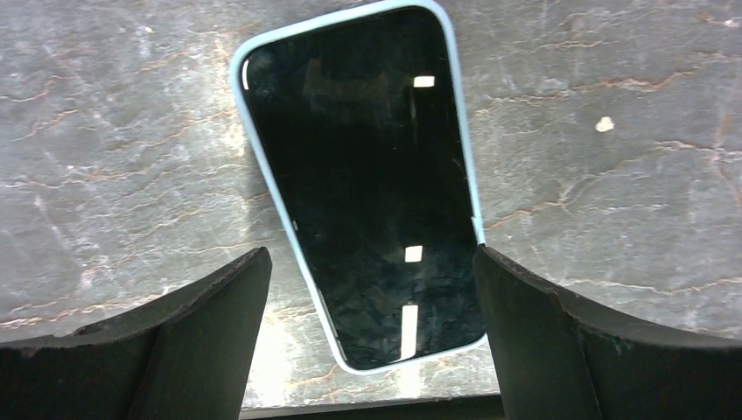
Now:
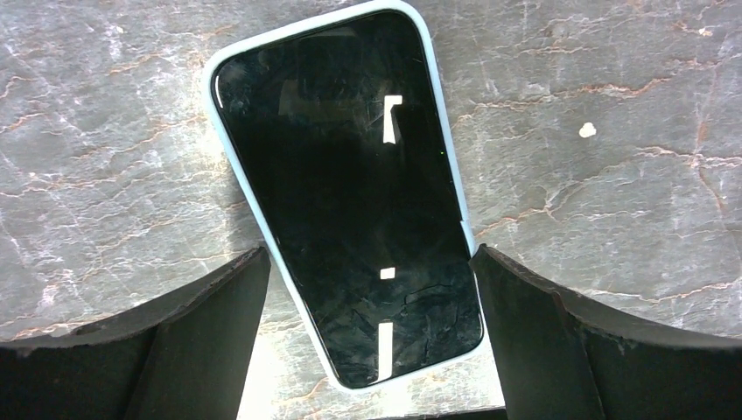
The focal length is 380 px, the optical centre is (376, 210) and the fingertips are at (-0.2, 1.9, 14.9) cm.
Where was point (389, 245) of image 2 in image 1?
[400, 236]
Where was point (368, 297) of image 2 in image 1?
[378, 284]
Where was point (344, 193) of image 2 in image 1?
[361, 186]
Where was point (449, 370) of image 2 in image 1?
[461, 356]
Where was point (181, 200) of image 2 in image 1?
[207, 192]
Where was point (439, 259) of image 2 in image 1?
[448, 252]
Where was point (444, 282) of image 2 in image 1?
[451, 274]
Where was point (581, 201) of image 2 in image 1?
[596, 195]
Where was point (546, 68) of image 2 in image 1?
[564, 63]
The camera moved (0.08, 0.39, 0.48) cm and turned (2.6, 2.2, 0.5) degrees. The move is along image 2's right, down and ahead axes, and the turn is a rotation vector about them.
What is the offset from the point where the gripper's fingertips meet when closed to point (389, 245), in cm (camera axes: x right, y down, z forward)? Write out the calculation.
In image 1: (400, 236)
Lens distortion: small
Corrected for the turn = (400, 236) rotated by (-2.6, -2.2, -0.5) degrees = (386, 253)
Disparity in y = 253 − 245 = 8 px, too small to triangulate
Depth by eye ≈ 15.3 cm
Right of the camera = (x − centre x) × depth / focal length = (389 − 376) × 15.3 / 380 = 0.5 cm
Down from the camera = (y − centre y) × depth / focal length = (245 − 210) × 15.3 / 380 = 1.4 cm
From the fingertips = (right, down, depth) − fingertips = (0.5, 1.4, 15.3) − (-0.2, 1.9, 14.9) = (0.7, -0.5, 0.4) cm
If I closed now, would that point be between the fingertips? maybe
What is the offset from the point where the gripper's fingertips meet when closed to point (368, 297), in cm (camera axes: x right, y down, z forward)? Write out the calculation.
In image 1: (378, 284)
Lens distortion: small
Corrected for the turn = (378, 284) rotated by (-2.6, -2.2, -0.5) degrees = (364, 302)
Disparity in y = 302 − 297 = 5 px, too small to triangulate
Depth by eye ≈ 16.1 cm
Right of the camera = (x − centre x) × depth / focal length = (368 − 376) × 16.1 / 380 = -0.3 cm
Down from the camera = (y − centre y) × depth / focal length = (297 − 210) × 16.1 / 380 = 3.7 cm
From the fingertips = (right, down, depth) − fingertips = (-0.3, 3.7, 16.1) − (-0.2, 1.9, 14.9) = (-0.1, 1.8, 1.2) cm
If I closed now, would that point be between the fingertips? no
